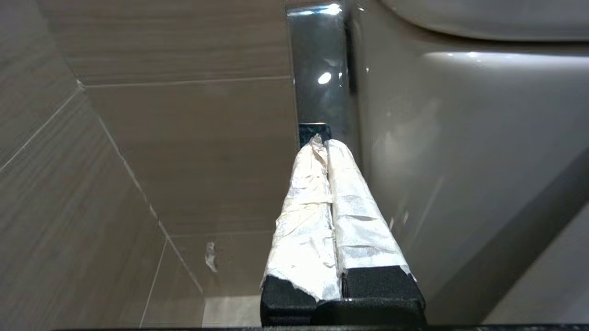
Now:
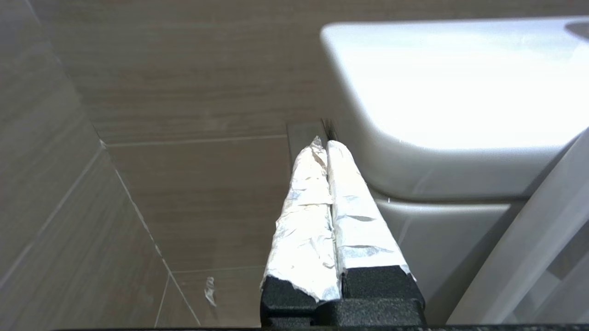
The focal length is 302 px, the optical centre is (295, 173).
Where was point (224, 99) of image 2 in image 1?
[217, 29]
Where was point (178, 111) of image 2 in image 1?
[164, 45]
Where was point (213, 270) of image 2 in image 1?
[216, 235]
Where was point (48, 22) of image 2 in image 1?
out of view
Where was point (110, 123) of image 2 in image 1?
[86, 59]
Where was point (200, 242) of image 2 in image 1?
[198, 203]
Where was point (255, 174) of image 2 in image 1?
[256, 124]
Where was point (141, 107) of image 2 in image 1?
[121, 39]
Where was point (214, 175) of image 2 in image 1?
[209, 125]
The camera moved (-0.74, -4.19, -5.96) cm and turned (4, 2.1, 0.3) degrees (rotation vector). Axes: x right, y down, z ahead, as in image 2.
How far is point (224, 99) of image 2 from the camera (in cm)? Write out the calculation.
Same point in image 1: (217, 29)
Lens distortion: small
Without the rotation = (217, 29) rotated by (-4, -2.1, -0.3) degrees = (207, 53)
Shift in y = 53 - 99 = -46 px
Pixels from centre = 53 - 173 = -120 px
Depth = (focal length * move down - pixels from centre * move ahead) / shift = (302 * (-4.19) - (-120) * (-5.96)) / (-46) = (-1265.38 - 715.2) / (-46) = -1980.58 / (-46) = 43.1 cm
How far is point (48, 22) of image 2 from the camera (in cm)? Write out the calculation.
Same point in image 1: out of view, so can't triangulate
Depth by eye ≈ 33.4 cm
